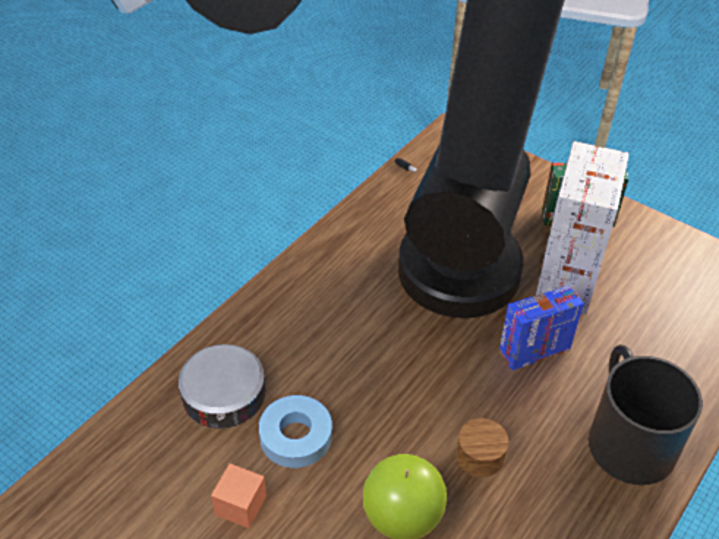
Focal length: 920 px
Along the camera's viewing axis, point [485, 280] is 40 inches out.
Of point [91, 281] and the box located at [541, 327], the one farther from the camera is point [91, 281].
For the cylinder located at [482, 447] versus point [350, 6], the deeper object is point [350, 6].
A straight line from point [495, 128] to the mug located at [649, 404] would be 13 inches long.
